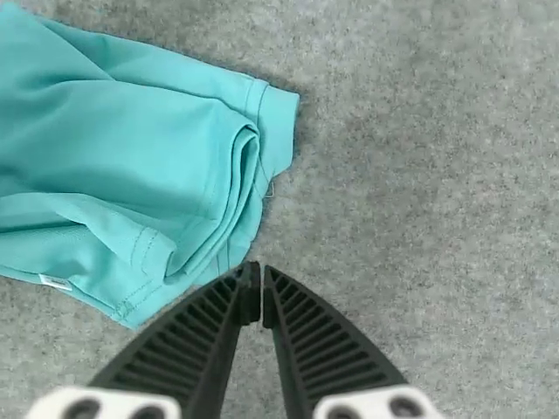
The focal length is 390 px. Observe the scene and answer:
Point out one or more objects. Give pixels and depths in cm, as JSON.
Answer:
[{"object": "teal shirt", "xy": [113, 167], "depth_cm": 21.6}]

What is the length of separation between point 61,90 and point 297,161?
0.447ft

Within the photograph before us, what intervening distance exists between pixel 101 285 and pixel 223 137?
0.106 meters

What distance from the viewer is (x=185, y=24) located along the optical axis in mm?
244

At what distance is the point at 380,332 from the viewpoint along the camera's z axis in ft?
0.878

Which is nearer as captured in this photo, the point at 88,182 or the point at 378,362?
the point at 378,362

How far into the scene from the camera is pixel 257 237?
25.4 centimetres

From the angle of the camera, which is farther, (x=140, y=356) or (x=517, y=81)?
(x=517, y=81)

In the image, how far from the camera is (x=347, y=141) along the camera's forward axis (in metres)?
0.260

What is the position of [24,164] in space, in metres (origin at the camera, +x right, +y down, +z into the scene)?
(-0.129, -0.022, 0.194)

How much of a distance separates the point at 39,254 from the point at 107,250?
0.032m

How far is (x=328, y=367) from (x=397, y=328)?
19.9 cm

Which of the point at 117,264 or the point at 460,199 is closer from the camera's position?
the point at 117,264

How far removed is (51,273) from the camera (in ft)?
0.658

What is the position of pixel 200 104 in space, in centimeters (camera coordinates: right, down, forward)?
(-5.0, -6.1, 22.7)

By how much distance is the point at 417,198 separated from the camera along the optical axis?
268 millimetres

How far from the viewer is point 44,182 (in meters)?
0.199

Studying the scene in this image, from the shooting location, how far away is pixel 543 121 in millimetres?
279
